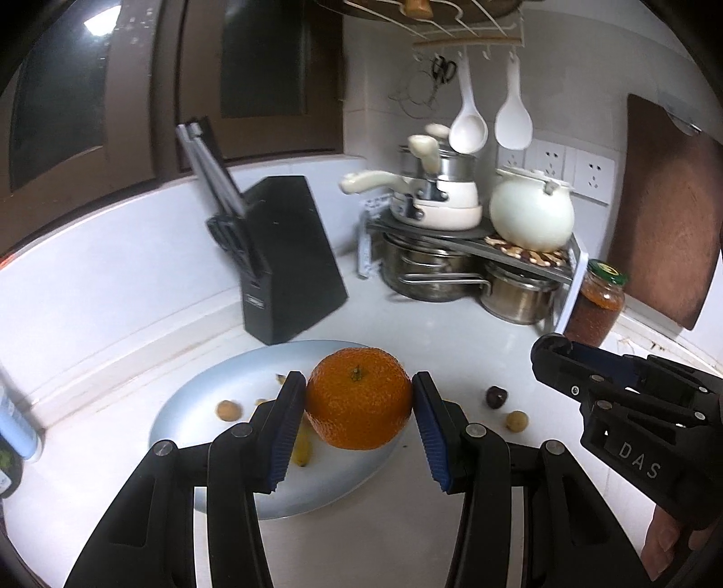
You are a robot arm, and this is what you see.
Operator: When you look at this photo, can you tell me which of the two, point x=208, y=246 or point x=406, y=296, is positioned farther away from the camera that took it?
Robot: Point x=406, y=296.
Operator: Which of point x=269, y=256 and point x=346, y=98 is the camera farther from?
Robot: Point x=346, y=98.
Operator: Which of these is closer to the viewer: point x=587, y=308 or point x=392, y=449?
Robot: Point x=392, y=449.
